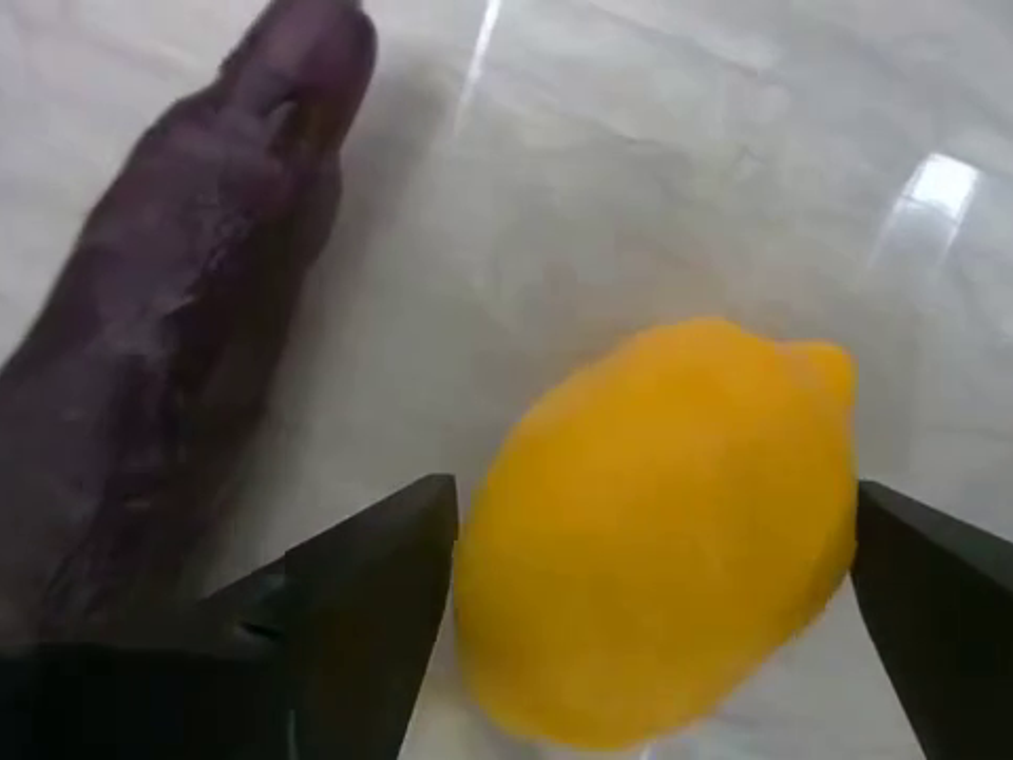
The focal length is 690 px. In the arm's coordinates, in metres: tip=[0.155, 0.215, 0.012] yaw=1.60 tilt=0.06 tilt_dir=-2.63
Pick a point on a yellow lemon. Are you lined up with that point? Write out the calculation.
Yellow lemon: at (655, 528)
Where the gripper would land: (655, 501)
Gap right in the picture ≈ -0.002 m
Gap up in the picture ≈ 0.005 m (measured in the arm's xy plane; from this camera angle, the point appears below the landing spot)
Picture right, in the arm's axes = (cos(yaw), sin(yaw)) = (cos(1.60), sin(1.60)) = (-0.029, 1.000)
Picture up, in the arm's axes = (-sin(yaw), cos(yaw)) = (-1.000, -0.029)
Move = gap right × picture right + gap up × picture up = -0.002 × (-0.029, 1.000) + 0.005 × (-1.000, -0.029) = (-0.005, -0.002) m
Target = tip + move = (0.155, 0.215) + (-0.005, -0.002) = (0.150, 0.213) m
Length of the move = √((-0.005)² + (-0.002)²) = 0.005 m
Lined up (within 0.02 m)? 0.005 < 0.02, so yes
